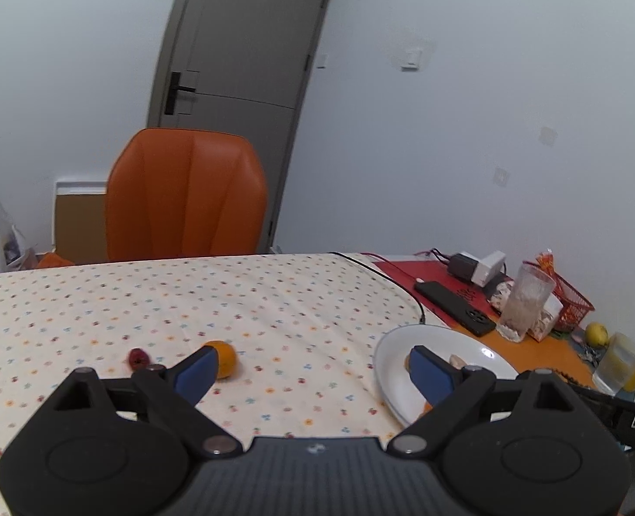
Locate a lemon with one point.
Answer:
(596, 334)

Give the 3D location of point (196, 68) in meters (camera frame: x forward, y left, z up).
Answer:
(1.441, 0.647, 1.030)

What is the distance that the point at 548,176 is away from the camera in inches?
28.49

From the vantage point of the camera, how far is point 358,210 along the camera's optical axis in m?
1.45

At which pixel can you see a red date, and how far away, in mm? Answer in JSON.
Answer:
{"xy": [137, 358], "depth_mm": 264}

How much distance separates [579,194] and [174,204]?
1.17m

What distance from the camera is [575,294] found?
2.052 ft

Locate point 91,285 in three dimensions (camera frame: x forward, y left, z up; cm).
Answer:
(36.6, 31.1, -3.4)

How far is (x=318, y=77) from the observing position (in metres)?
1.69

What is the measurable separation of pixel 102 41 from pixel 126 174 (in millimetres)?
1104

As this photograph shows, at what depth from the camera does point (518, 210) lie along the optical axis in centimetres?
81.9

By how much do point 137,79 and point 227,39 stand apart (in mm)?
528

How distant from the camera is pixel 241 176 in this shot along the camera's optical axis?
92.9 centimetres

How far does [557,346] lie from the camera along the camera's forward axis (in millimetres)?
516

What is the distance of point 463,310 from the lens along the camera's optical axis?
541 mm

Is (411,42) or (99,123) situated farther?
(99,123)

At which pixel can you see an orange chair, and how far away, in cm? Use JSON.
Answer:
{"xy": [184, 200], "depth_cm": 92.7}

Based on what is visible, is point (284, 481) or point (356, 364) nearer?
point (284, 481)

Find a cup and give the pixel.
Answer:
(618, 363)

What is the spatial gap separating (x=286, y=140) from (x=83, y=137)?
1215 millimetres

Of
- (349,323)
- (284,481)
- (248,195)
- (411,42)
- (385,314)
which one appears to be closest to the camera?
(284,481)
